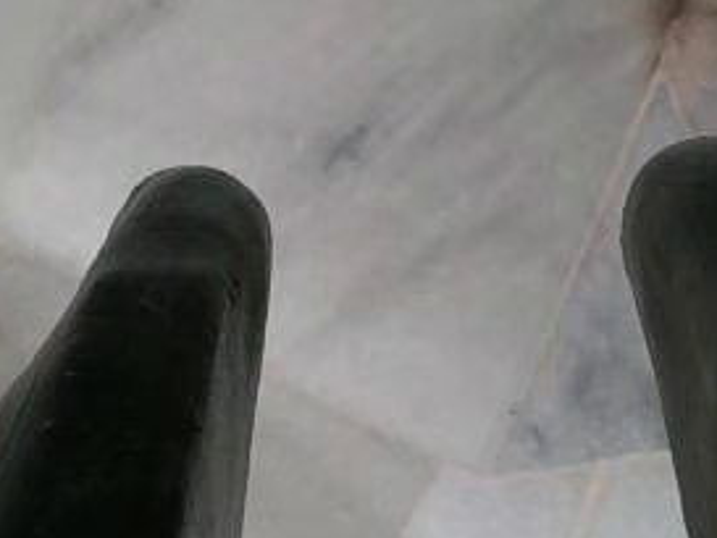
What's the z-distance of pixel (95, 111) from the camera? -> Looks like 27.2in.
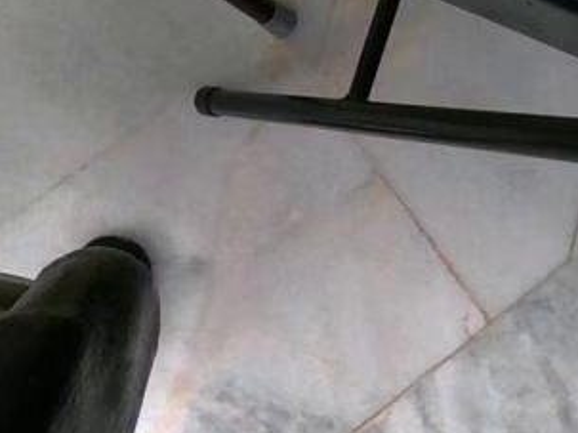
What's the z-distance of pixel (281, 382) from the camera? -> Looks like 25.1in.
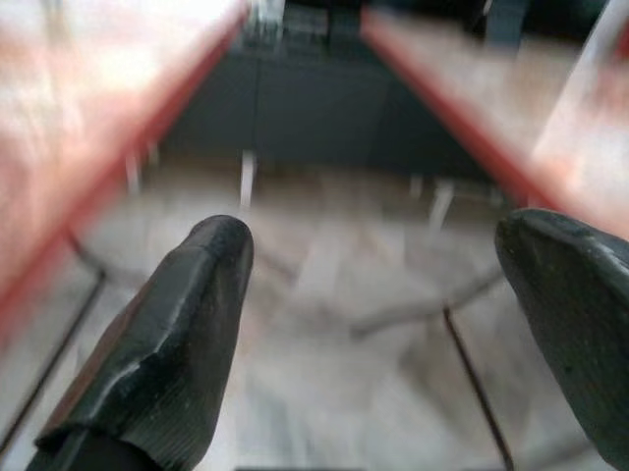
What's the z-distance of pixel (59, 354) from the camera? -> Looks like 29.9in.
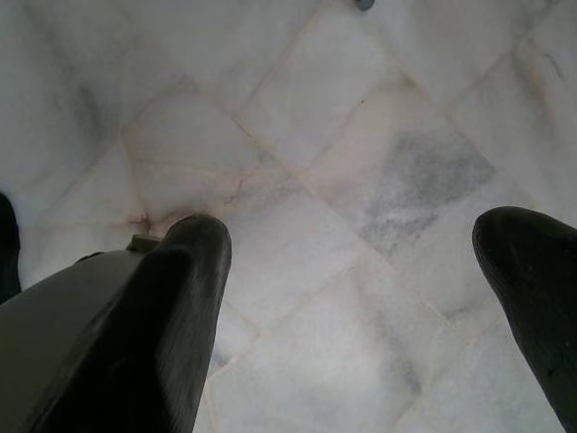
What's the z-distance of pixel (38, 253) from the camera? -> Looks like 23.5in.
